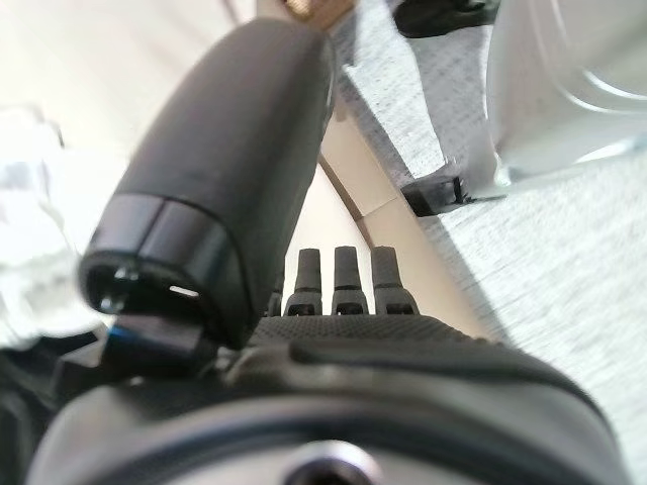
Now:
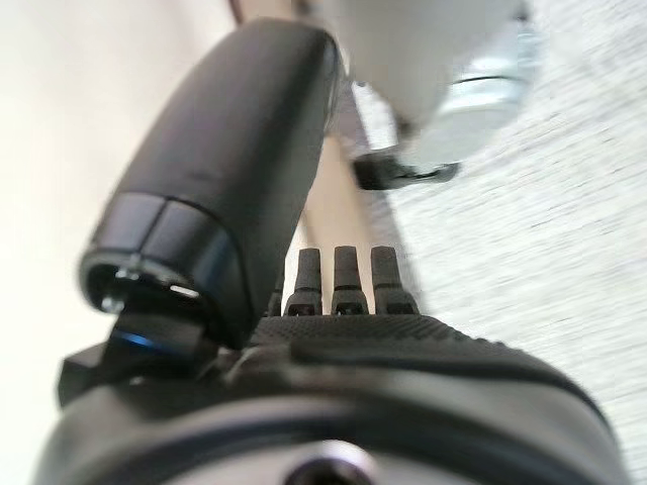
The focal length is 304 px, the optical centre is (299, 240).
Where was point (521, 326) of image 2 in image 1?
[603, 325]
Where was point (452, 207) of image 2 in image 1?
[510, 219]
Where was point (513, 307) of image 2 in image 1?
[592, 308]
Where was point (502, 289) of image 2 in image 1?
[578, 292]
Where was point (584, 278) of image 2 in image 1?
out of view
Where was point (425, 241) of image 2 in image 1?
[488, 257]
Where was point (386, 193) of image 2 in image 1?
[438, 215]
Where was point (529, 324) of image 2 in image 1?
[611, 322]
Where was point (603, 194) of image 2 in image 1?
out of view
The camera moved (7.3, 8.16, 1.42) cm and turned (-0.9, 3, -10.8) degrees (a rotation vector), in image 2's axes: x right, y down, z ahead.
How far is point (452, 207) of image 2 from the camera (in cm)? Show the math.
In image 1: (510, 219)
Lens distortion: small
With the camera's turn undone = (510, 219) rotated by (0.9, -3, 10.8) degrees = (488, 252)
Disparity in y = 252 - 207 = 45 px
Pixels from centre = 252 - 240 = 12 px
Depth = (focal length · move down - pixels from centre · move ahead) / disparity = (304 · 8.16 - 12 · 1.42) / 45 = (2480.64 - 17.04) / 45 = 2463.6 / 45 = 54.7 cm
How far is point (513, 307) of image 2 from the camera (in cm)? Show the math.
In image 1: (592, 308)
Lens distortion: small
With the camera's turn undone = (592, 308) rotated by (0.9, -3, 10.8) degrees = (545, 350)
Disparity in y = 350 - 307 = 43 px
Pixels from centre = 350 - 240 = 110 px
Depth = (focal length · move down - pixels from centre · move ahead) / disparity = (304 · 8.16 - 110 · 1.42) / 43 = (2480.64 - 156.2) / 43 = 2324.44 / 43 = 54.1 cm
